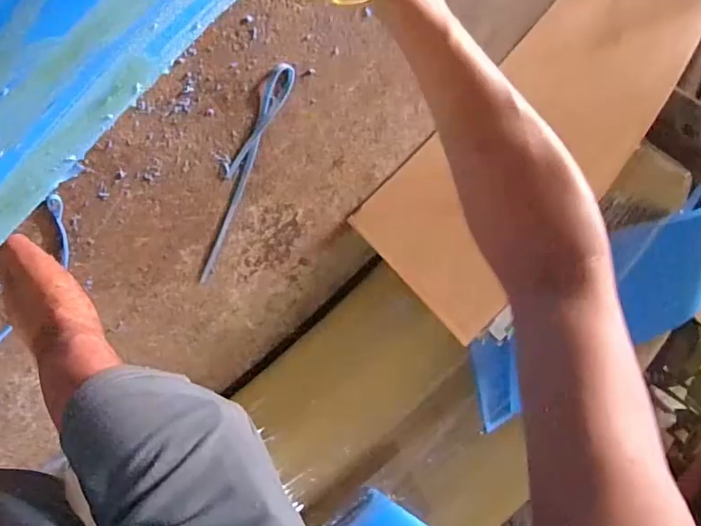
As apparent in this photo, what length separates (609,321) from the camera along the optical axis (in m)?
0.29

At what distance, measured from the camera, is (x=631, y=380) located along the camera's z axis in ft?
0.90

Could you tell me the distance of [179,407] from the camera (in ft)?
1.68

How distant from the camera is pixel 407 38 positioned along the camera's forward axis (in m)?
0.35

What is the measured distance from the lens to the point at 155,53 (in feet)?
1.47

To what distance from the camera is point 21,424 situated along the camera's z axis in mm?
1142

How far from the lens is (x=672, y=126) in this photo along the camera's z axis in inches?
60.71

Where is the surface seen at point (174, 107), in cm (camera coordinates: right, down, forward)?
(-30.6, -27.5, 91.8)

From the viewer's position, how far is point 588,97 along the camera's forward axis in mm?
1496

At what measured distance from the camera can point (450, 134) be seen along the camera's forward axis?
357 millimetres
